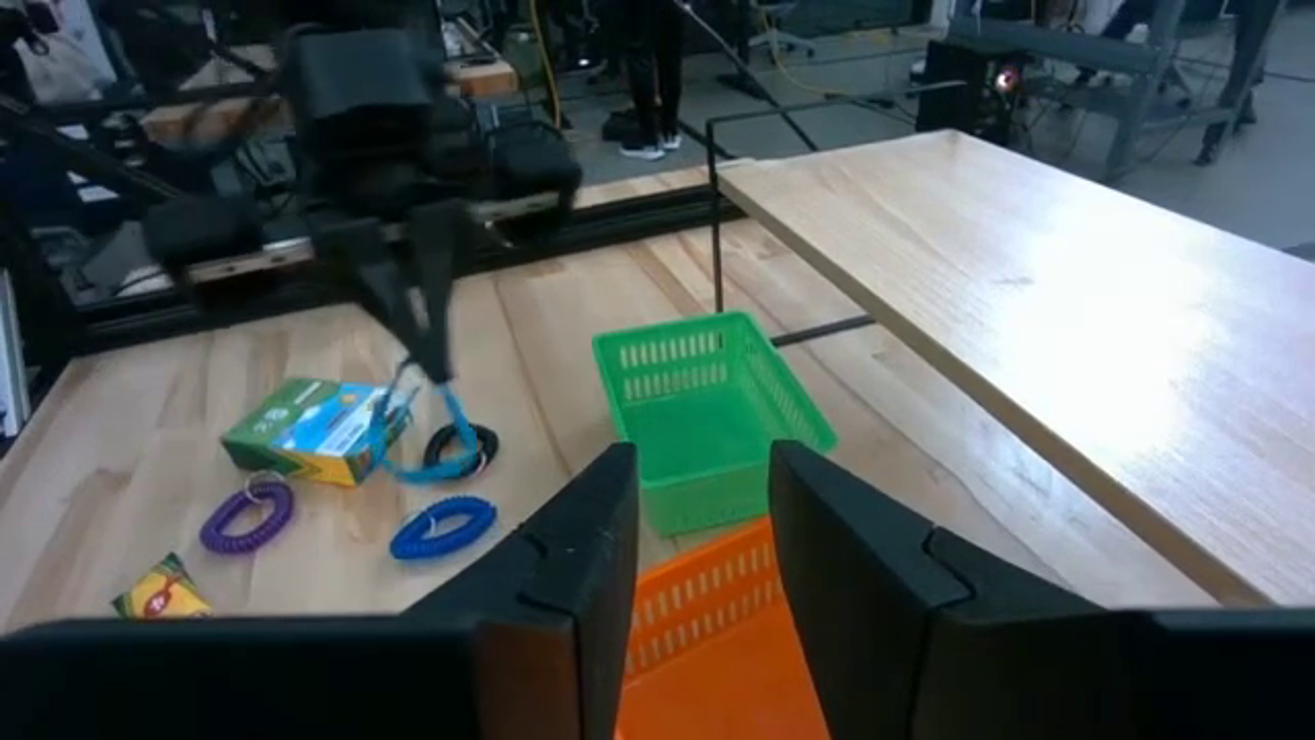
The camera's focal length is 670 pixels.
**Question:** Estimate the camera's range to the green-and-white box at (319, 430).
A) 0.44 m B) 0.07 m C) 0.24 m D) 0.13 m
**Answer:** A

**Question:** Width across the green-and-white box at (319, 430), please.
A) 0.05 m B) 0.11 m C) 0.08 m D) 0.03 m
**Answer:** B

